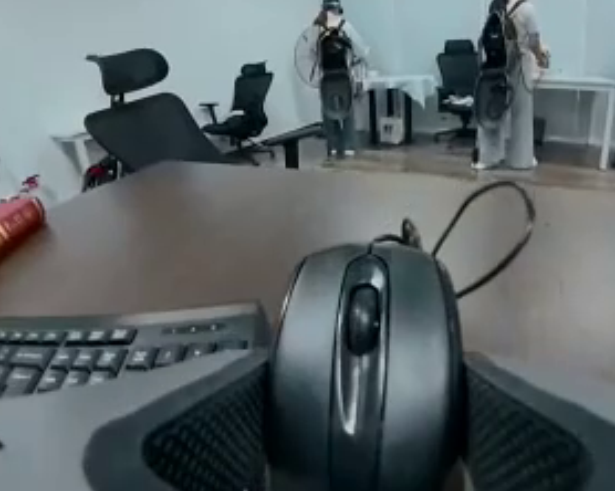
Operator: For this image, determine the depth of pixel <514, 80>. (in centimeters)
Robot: Pixel <514, 80> is at a depth of 198.5 cm.
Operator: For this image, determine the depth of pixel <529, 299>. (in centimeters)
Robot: Pixel <529, 299> is at a depth of 21.5 cm.
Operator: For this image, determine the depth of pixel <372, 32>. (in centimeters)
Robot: Pixel <372, 32> is at a depth of 345.3 cm.
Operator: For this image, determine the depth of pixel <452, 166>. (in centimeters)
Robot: Pixel <452, 166> is at a depth of 259.0 cm.
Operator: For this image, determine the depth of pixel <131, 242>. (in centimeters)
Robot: Pixel <131, 242> is at a depth of 40.4 cm.
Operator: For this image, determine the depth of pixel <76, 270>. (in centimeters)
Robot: Pixel <76, 270> is at a depth of 36.1 cm.
